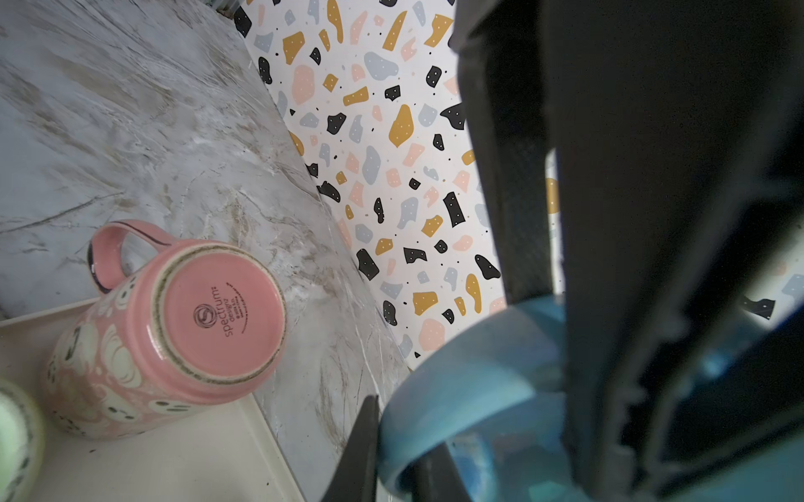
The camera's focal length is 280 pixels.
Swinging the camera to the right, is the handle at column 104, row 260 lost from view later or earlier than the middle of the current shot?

Earlier

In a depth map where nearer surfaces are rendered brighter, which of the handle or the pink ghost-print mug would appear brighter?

The pink ghost-print mug

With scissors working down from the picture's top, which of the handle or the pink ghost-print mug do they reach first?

The handle

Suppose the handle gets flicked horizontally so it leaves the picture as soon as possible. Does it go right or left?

Left

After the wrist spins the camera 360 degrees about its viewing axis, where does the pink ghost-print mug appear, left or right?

Left

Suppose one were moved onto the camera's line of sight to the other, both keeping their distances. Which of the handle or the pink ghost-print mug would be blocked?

The handle

